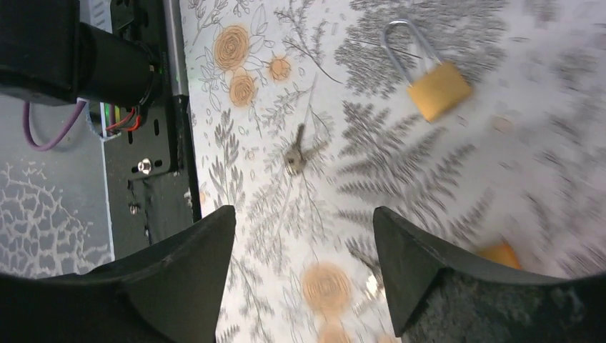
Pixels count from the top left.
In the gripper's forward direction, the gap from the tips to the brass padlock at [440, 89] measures 7.6 cm.
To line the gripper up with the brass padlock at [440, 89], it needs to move 8.2 cm to the right.
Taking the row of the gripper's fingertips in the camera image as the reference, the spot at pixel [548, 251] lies below it.
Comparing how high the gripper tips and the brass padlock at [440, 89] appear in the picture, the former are lower.
